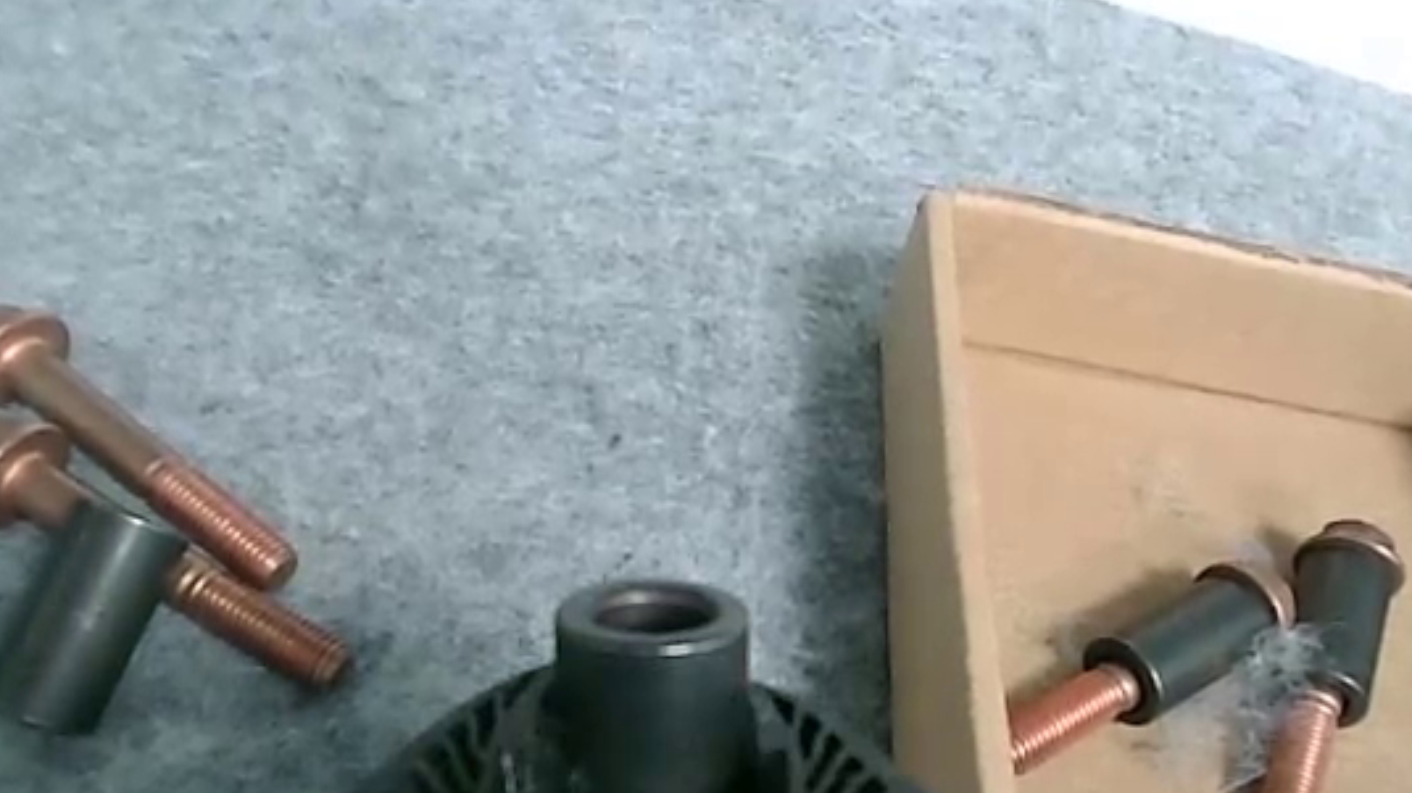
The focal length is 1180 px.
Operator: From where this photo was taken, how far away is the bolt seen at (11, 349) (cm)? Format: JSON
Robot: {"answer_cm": 21}
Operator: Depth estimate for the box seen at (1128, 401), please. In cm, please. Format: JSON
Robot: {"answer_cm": 28}
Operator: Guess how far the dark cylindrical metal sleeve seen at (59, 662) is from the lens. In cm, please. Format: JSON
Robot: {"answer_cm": 18}
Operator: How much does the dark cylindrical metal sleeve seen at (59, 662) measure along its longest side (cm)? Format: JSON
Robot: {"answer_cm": 3}
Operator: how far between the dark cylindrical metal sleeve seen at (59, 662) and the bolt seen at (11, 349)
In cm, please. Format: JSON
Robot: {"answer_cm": 7}
